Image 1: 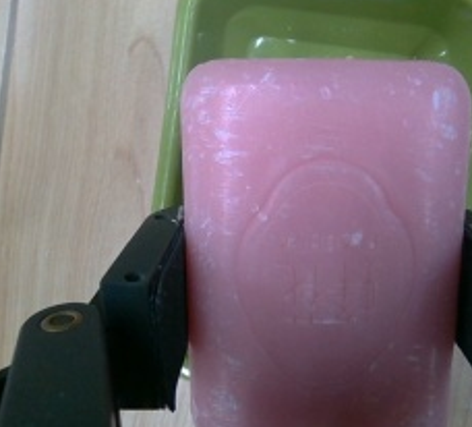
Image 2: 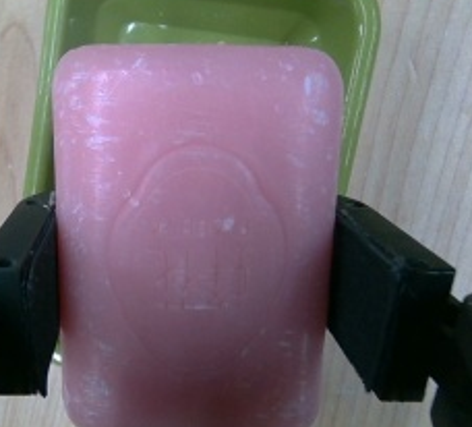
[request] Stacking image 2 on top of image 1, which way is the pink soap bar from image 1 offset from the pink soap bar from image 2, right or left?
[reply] Right.
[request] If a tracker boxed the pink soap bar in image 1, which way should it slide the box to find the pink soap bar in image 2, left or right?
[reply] Left.
